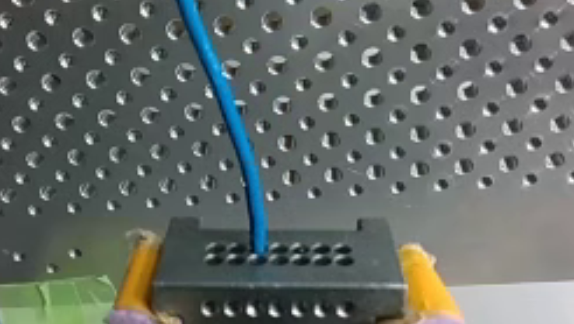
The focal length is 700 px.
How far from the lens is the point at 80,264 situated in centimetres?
37.0

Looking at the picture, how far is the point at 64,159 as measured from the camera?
33.0cm

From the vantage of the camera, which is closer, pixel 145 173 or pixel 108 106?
pixel 108 106

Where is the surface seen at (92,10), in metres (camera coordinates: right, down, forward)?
(-0.080, -0.062, 0.286)

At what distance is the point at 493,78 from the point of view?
0.30m

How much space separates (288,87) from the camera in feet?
1.00

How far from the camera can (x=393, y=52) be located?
0.963 ft

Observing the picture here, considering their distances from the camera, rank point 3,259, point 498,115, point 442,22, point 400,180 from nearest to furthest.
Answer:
point 442,22, point 498,115, point 400,180, point 3,259

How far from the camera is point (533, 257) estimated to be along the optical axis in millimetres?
357

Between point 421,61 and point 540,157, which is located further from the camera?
point 540,157

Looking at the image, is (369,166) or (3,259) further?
(3,259)

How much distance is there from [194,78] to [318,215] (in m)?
0.09

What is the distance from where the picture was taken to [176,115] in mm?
314

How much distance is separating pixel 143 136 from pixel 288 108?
0.07 metres

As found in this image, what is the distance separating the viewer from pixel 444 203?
339 mm

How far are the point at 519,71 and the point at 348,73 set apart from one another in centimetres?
7.1

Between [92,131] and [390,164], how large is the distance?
0.14 metres

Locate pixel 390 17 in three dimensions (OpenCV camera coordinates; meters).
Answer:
(0.042, -0.058, 0.285)

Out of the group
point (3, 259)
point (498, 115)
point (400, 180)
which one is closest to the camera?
point (498, 115)

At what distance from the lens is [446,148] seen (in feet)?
1.06

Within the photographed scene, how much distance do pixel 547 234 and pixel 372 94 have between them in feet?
0.39

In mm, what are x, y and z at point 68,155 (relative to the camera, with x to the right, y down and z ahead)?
(-103, -3, 329)
